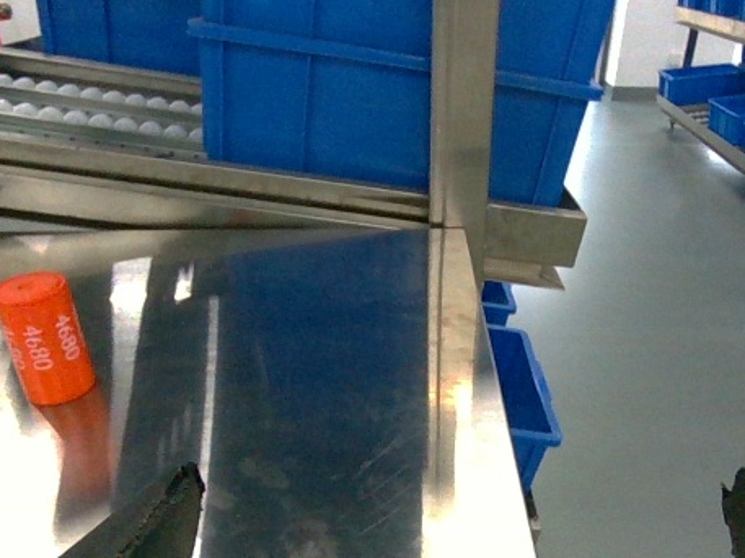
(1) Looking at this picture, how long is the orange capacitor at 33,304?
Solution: That's around 9.1 cm.
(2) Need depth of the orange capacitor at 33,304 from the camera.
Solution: Its depth is about 41.7 cm.
